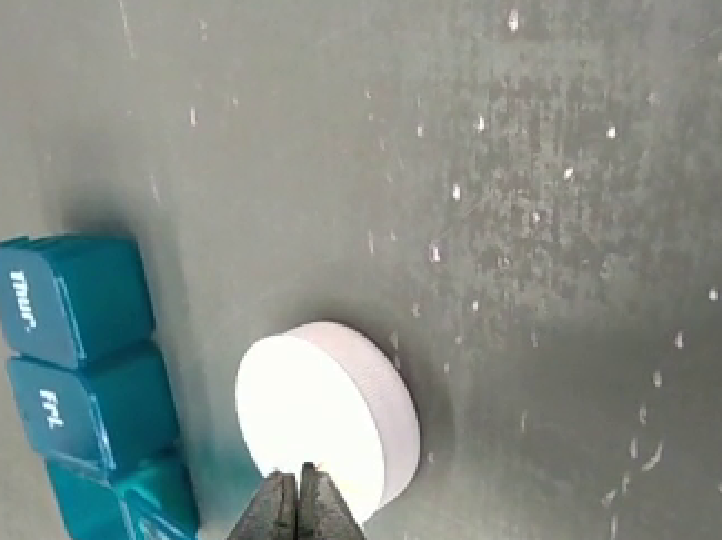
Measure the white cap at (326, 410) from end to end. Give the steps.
Real size ≈ 4.0 cm
Opposite edges: (241, 368), (419, 457)
Size in pixels = √((419 - 241)² + (457 - 368)²) = 199 px
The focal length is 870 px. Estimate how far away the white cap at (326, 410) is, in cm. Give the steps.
Depth = focal length × real size / size in pixels = 870 × 4.0 / 199 = 17.5 cm
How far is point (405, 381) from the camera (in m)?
0.16
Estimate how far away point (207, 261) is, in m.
0.19
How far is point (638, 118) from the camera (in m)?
0.11
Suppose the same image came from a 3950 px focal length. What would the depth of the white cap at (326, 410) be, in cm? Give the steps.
Depth = focal length × real size / size in pixels = 3950 × 4.0 / 199 = 79.4 cm
